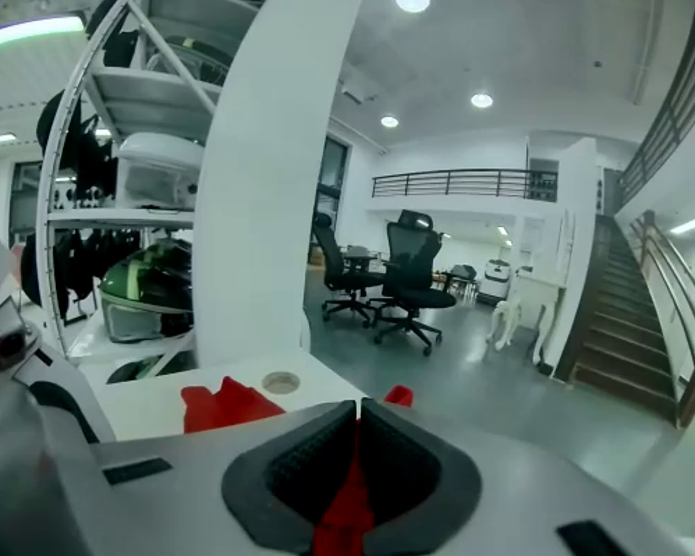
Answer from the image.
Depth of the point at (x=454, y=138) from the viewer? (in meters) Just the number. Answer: 5.26
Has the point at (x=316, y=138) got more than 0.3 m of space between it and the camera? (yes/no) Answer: Yes.
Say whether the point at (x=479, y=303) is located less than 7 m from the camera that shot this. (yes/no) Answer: Yes.
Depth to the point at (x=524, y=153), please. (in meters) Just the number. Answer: 4.14
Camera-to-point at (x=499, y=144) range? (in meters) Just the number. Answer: 4.50
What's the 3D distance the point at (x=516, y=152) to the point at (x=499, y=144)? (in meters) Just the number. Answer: 0.51
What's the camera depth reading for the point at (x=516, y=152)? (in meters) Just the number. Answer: 4.26
